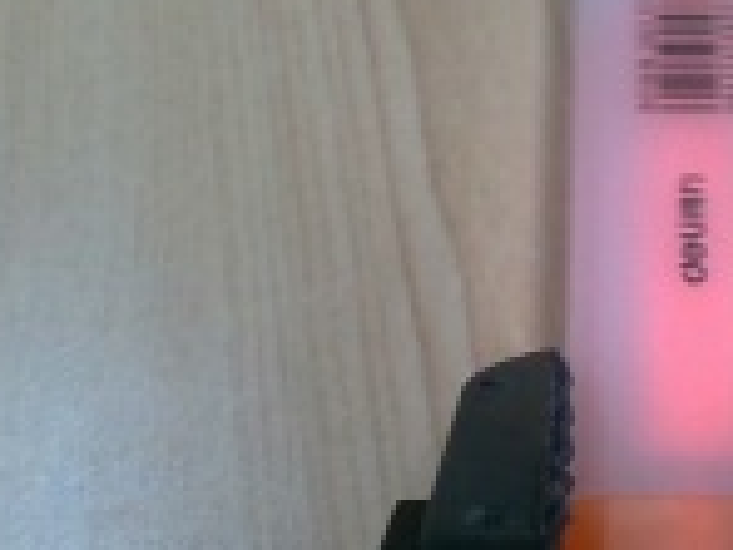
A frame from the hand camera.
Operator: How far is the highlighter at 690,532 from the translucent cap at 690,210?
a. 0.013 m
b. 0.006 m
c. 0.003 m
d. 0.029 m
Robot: d
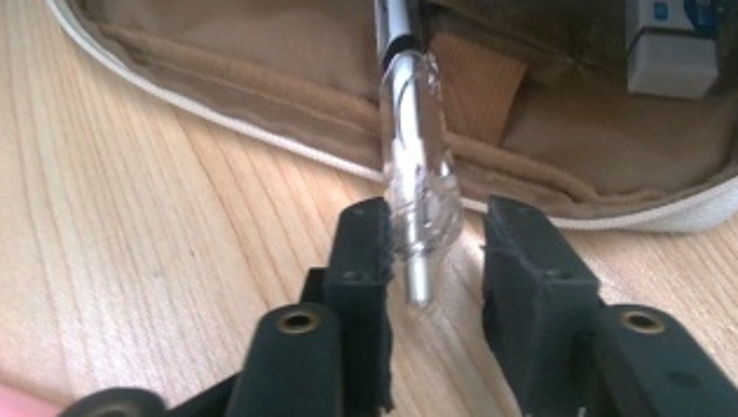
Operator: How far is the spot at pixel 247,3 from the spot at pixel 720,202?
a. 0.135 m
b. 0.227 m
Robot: a
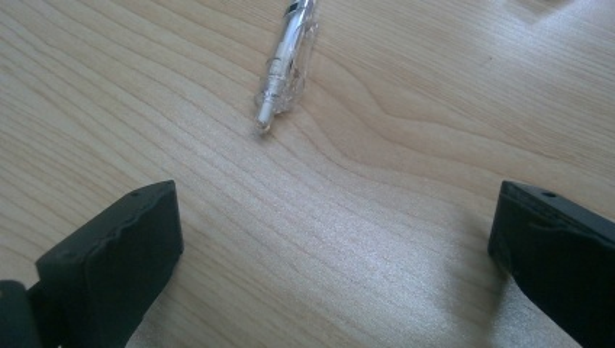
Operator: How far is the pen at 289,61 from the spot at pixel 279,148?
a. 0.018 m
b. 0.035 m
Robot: b
